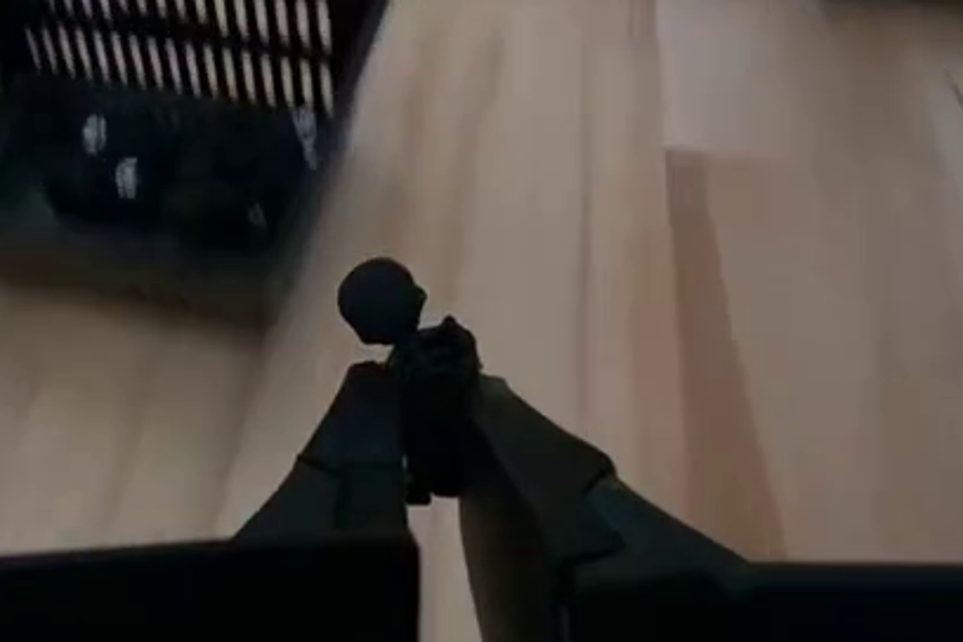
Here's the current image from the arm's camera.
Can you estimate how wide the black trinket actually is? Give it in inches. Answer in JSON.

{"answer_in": 0.4}

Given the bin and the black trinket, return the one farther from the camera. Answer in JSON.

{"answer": "bin"}

